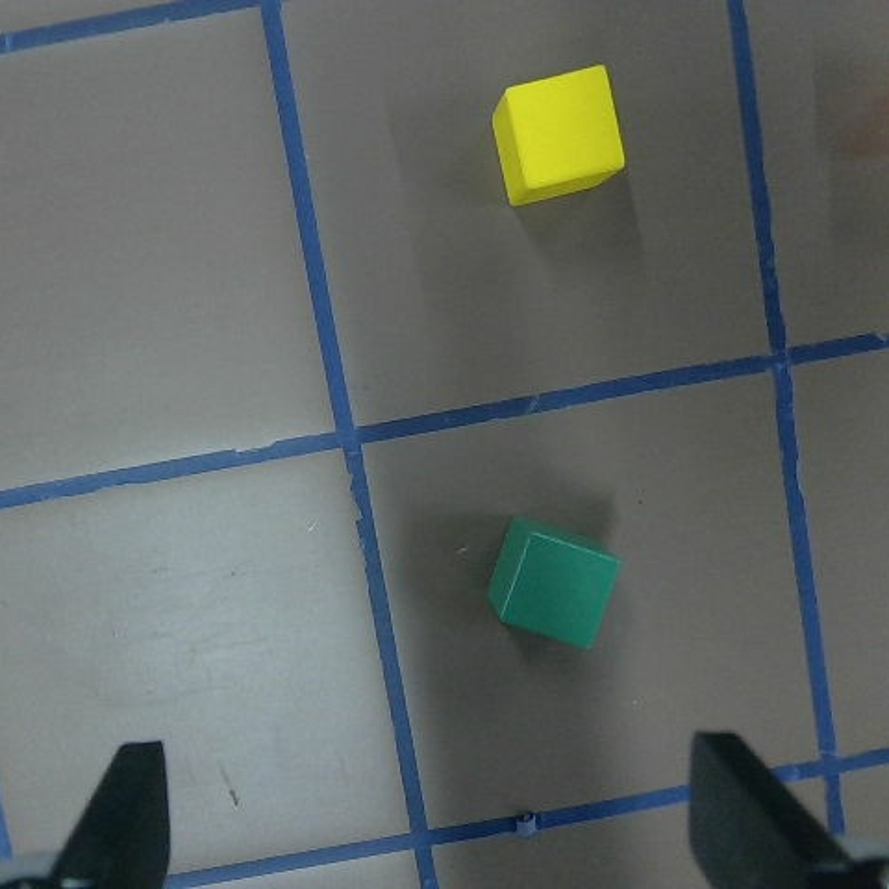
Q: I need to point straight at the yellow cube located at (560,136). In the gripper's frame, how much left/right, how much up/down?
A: Move 8.6 centimeters right and 18.0 centimeters up.
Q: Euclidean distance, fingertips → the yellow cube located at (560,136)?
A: About 33.8 centimeters straight-line.
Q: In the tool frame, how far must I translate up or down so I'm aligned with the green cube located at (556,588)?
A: Move 4.2 centimeters down.
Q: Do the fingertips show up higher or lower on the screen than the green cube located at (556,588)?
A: The fingertips are lower in the 2D image.
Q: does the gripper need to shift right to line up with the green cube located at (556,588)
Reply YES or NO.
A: YES
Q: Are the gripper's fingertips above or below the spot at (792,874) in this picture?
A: In the picture, the gripper's fingertips are above the spot at (792,874).
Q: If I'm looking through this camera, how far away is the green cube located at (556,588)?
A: Roughly 43.3 centimeters from the viewpoint.
